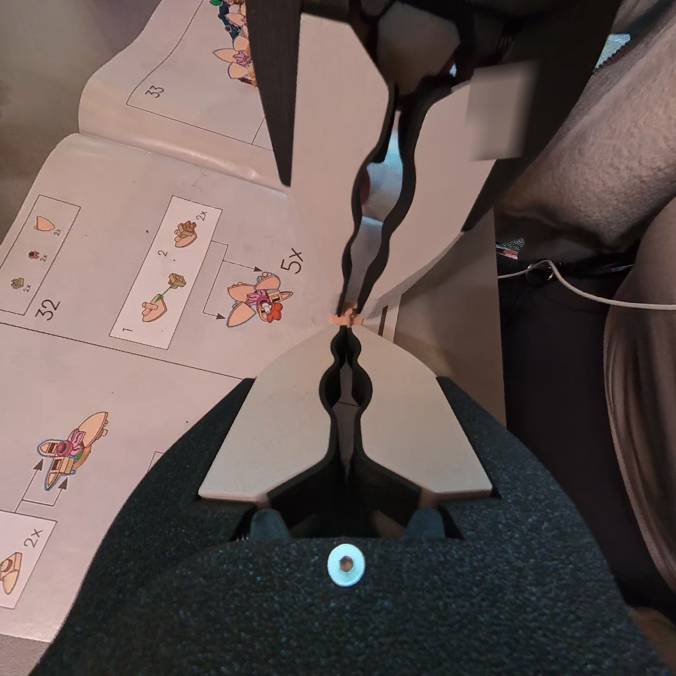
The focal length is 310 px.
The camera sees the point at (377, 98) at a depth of 3.5 inches.
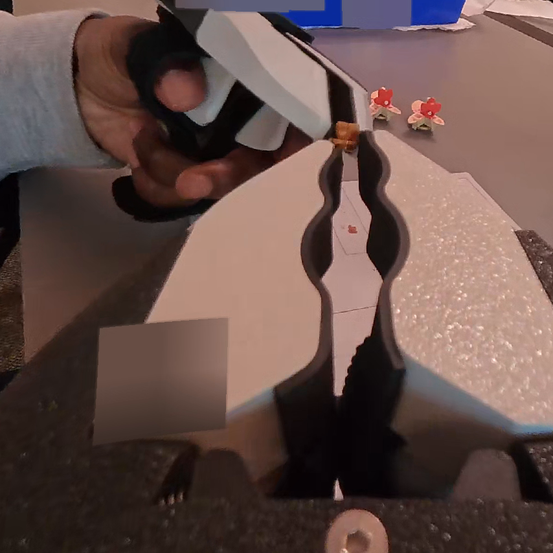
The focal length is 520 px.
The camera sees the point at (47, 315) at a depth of 8.9 inches.
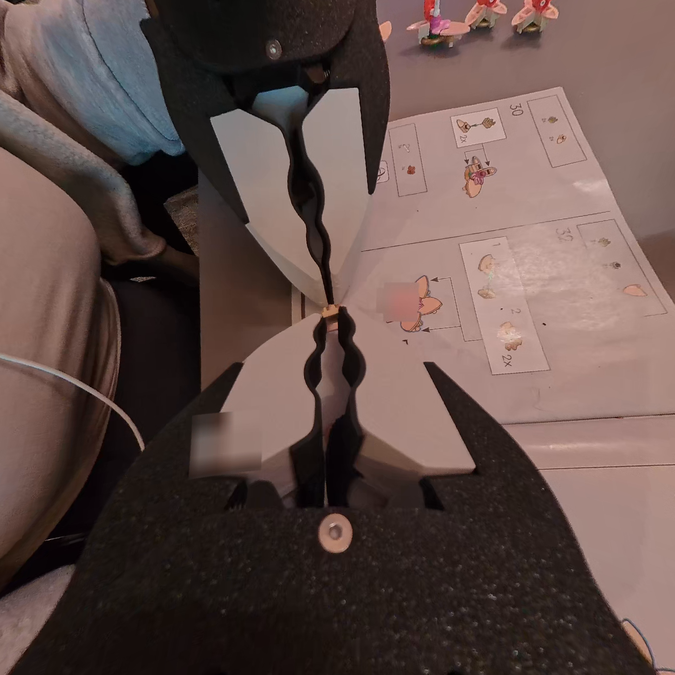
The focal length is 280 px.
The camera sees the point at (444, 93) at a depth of 7.7 inches.
